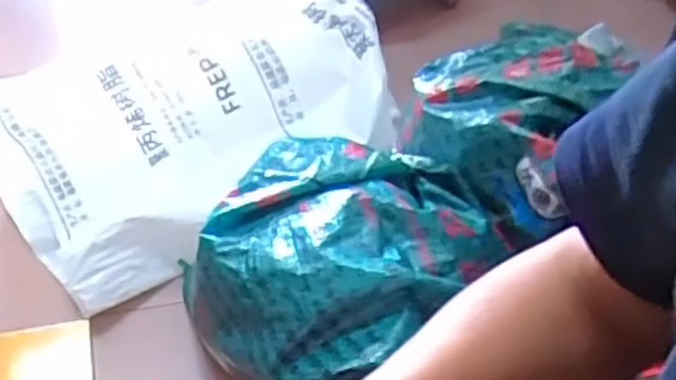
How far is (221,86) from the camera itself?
116.3cm

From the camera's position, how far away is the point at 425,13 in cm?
155.3

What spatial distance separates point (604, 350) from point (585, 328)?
1.4cm

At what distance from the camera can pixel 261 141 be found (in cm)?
118.3

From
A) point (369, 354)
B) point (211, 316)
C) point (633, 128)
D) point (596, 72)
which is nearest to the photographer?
point (633, 128)

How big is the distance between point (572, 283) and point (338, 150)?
526 millimetres

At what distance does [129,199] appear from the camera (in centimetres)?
112.2

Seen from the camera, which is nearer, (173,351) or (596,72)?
(596,72)

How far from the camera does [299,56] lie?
1209 millimetres

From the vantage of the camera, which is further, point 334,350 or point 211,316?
point 211,316

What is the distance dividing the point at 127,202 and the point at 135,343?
222mm

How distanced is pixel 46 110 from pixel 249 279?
532mm

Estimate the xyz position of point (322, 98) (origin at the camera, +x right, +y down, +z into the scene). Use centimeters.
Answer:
(-3.2, -14.2, 119.1)

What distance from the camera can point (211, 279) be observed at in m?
0.837

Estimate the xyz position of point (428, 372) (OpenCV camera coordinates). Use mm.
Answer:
(42, 91, 382)

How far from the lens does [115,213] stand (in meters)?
1.108

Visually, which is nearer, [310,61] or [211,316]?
[211,316]

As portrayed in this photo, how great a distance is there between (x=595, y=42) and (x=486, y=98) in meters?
0.139

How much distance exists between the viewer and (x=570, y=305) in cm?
39.5

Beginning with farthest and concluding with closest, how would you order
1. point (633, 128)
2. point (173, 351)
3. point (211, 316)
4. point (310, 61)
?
point (310, 61), point (173, 351), point (211, 316), point (633, 128)

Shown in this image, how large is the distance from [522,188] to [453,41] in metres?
0.825

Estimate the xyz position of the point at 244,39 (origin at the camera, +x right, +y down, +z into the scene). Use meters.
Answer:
(-0.152, -0.236, 1.175)

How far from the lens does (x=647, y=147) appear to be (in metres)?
0.342
